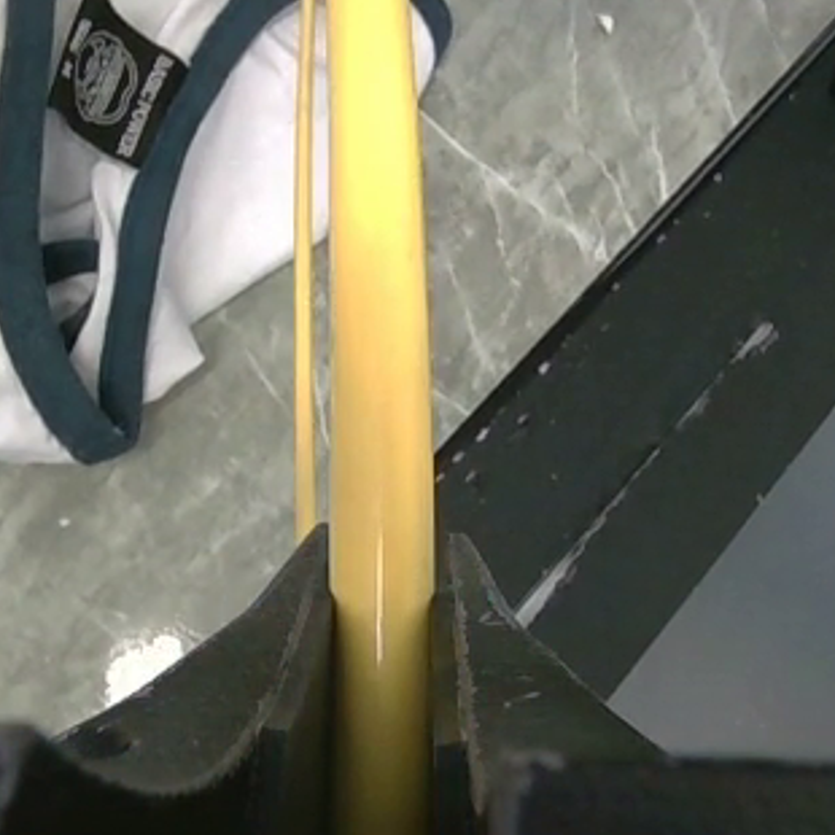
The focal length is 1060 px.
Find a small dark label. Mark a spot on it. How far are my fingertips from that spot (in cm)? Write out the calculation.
Where the fingertips would meet: at (398, 555), depth ≈ 14.9 cm
Small dark label: at (117, 79), depth ≈ 31.7 cm
Ahead = object depth - fingertip depth = 31.7 - 14.9 = 16.8 cm
Right of the fingertips ≈ -9.2 cm
Down from the fingertips ≈ -12.3 cm
Straight-line distance = √(ahead² + right² + down²) = √(16.8² + (-9.2)² + (-12.3)²) = 22.8 cm
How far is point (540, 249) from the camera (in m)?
0.432
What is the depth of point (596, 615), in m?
0.433
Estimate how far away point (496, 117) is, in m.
0.426
